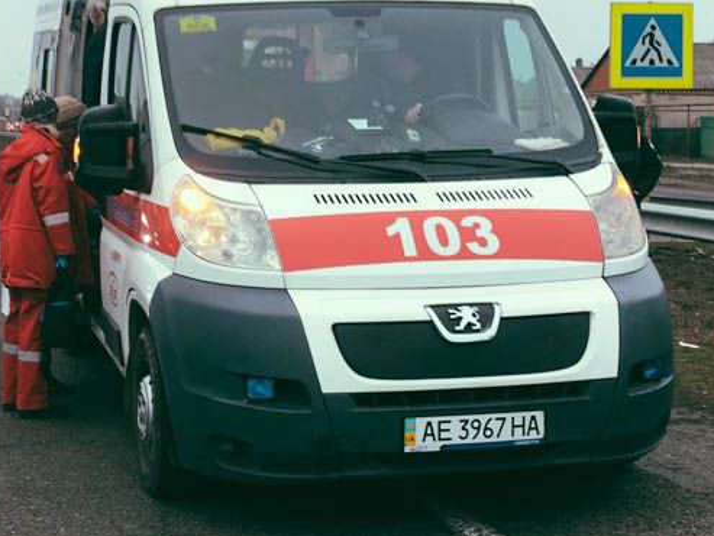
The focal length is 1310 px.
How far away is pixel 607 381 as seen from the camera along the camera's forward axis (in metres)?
4.84

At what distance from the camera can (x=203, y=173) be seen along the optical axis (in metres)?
5.06

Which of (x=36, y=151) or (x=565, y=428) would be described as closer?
(x=565, y=428)

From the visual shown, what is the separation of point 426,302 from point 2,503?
1.93m

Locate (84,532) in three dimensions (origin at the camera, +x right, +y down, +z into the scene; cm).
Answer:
(-101, 98, 489)

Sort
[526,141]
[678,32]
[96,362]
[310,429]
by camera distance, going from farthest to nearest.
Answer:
[678,32], [96,362], [526,141], [310,429]

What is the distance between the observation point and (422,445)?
4670 millimetres

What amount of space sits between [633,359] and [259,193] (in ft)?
4.84

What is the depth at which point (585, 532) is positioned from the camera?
4992 millimetres

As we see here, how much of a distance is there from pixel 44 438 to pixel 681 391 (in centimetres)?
350

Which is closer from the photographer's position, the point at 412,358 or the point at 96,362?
the point at 412,358

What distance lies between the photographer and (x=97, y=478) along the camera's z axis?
5.61m

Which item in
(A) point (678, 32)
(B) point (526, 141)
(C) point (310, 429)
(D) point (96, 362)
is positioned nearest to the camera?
(C) point (310, 429)

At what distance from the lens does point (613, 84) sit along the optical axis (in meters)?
13.0

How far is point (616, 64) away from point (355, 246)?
8765mm

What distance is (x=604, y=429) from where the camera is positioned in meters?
4.87

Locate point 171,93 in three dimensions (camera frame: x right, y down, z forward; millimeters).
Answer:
(-778, -733, 5441)

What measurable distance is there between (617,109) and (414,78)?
88 cm

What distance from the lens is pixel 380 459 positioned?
4698 millimetres

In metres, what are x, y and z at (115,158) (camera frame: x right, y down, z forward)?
(-1.02, -0.46, 5.43)

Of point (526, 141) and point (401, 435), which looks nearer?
point (401, 435)

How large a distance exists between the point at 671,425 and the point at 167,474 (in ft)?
9.11

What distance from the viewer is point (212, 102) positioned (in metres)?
5.43
